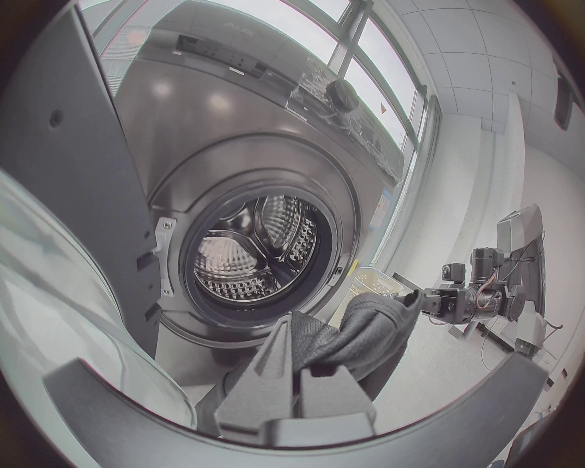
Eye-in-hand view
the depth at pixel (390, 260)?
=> 204.1 cm
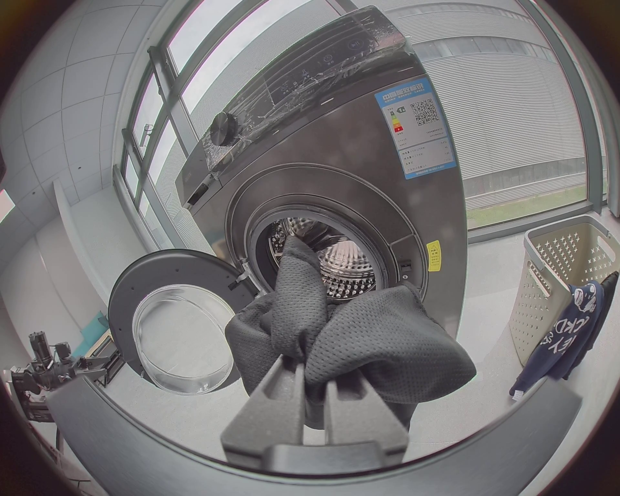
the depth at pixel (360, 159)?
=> 19.4 cm
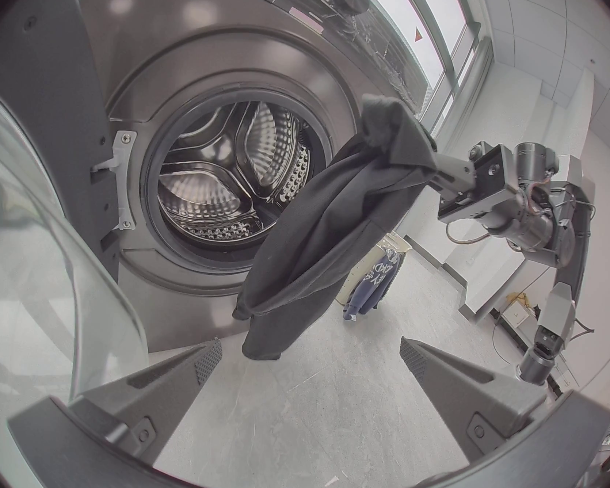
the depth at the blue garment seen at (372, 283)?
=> 71.6 cm
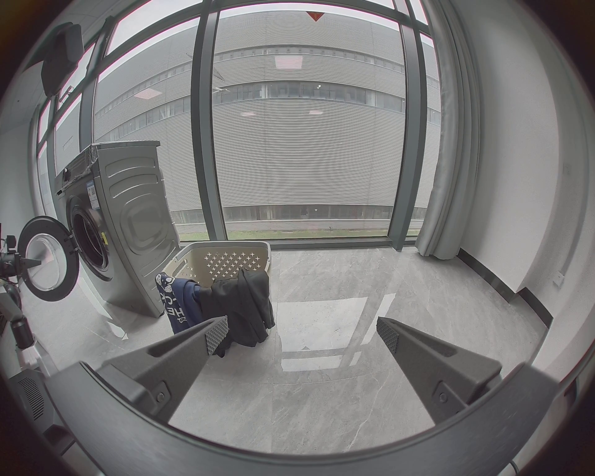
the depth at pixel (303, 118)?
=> 92.6 cm
